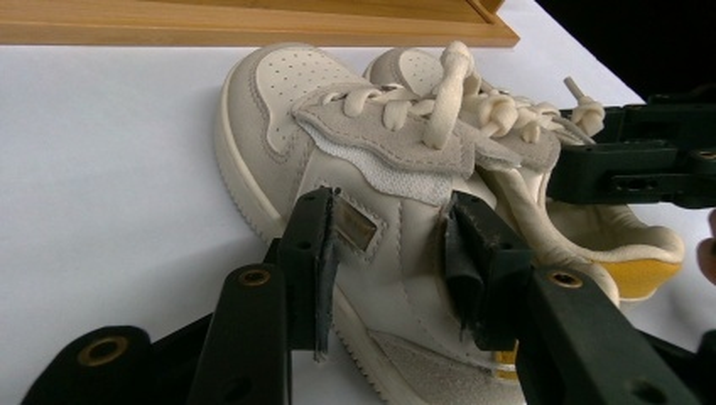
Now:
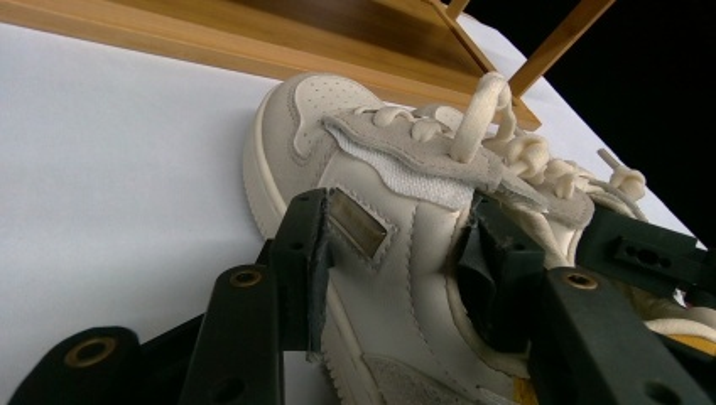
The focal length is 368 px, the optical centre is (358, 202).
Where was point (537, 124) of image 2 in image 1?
[516, 39]
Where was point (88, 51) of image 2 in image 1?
[62, 57]
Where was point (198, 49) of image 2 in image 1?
[168, 32]
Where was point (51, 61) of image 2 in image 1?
[31, 77]
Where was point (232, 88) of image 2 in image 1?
[210, 67]
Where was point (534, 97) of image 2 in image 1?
[511, 7]
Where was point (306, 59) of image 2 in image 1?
[276, 19]
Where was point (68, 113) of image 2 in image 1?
[68, 130]
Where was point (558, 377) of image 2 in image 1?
on the gripper
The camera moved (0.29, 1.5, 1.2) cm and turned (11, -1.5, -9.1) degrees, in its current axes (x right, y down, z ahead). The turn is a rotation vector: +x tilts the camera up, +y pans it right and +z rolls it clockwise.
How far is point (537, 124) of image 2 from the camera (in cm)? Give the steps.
Same point in image 1: (516, 39)
Lens distortion: small
Corrected for the turn = (516, 39) rotated by (-11, 1.5, 9.1) degrees = (536, 142)
Disparity in y = 142 - 124 = 18 px
Pixels from centre = 142 - 202 = -60 px
Depth = (focal length · move down - pixels from centre · move ahead) / disparity = (368 · 1.5 - (-60) · 1.2) / 18 = (552 - (-72)) / 18 = 624 / 18 = 34.7 cm
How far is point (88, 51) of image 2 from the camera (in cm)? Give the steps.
Same point in image 1: (62, 57)
Lens distortion: small
Corrected for the turn = (62, 57) rotated by (-11, 1.5, 9.1) degrees = (114, 96)
Disparity in y = 96 - 51 = 45 px
Pixels from centre = 96 - 202 = -106 px
Depth = (focal length · move down - pixels from centre · move ahead) / disparity = (368 · 1.5 - (-106) · 1.2) / 45 = (552 - (-127.2)) / 45 = 679.2 / 45 = 15.1 cm
